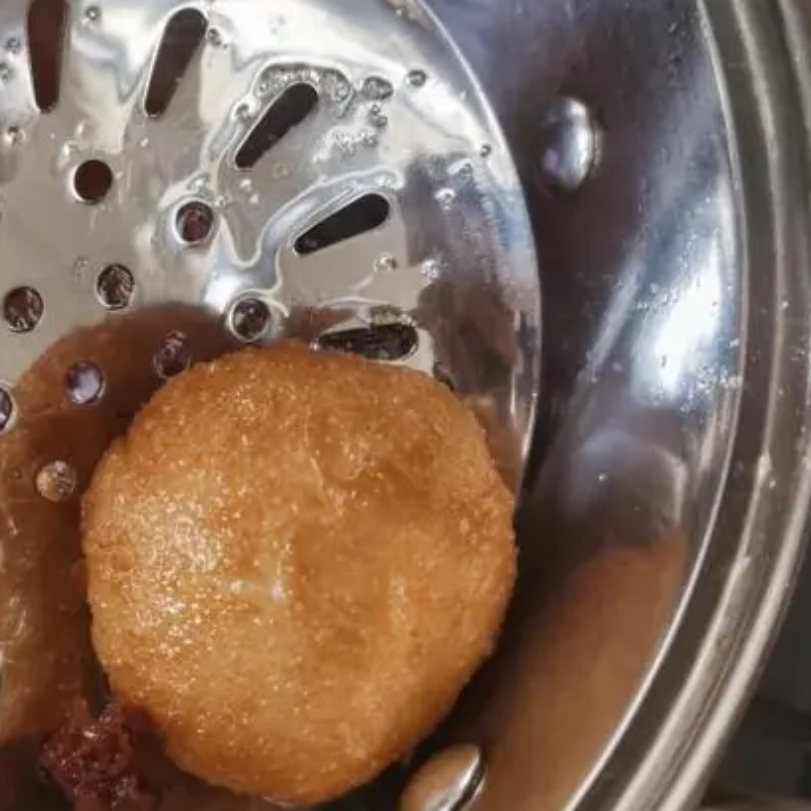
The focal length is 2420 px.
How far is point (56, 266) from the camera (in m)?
0.28
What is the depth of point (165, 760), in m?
0.28
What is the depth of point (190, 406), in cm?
27.1
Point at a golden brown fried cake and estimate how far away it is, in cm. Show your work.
Pixel: (297, 566)
Opposite edges: (222, 784), (364, 360)
Size in the image = sqrt((364 - 222)**2 + (784 - 360)**2) = 447 px
Physical size ~ 4.9 cm
Distance from the camera = focal length * physical size / size in the image = 2420 * 4.9 / 447 = 26.5 cm
